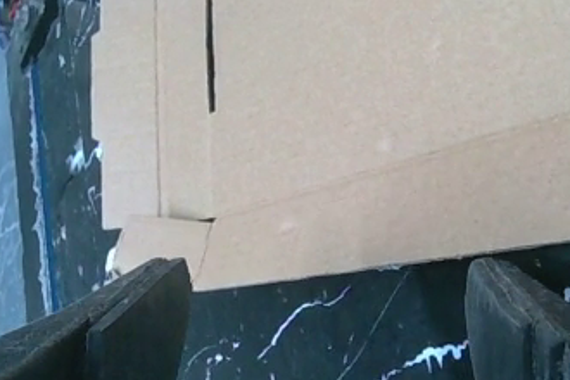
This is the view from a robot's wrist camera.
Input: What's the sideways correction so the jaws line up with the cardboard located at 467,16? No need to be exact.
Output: 0.04 m right
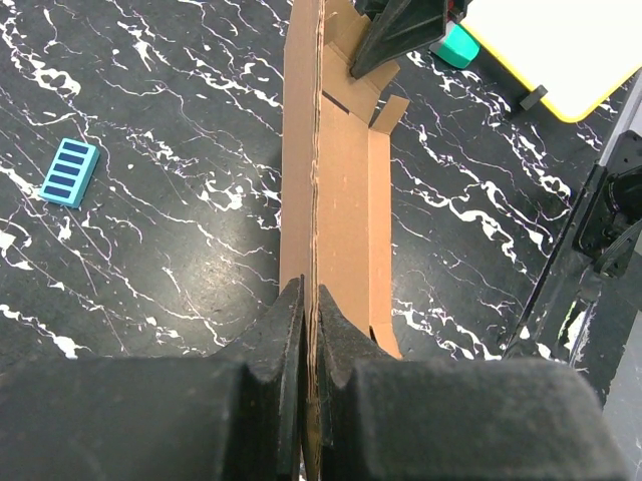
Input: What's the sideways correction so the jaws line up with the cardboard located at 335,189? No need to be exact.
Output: 0.02 m right
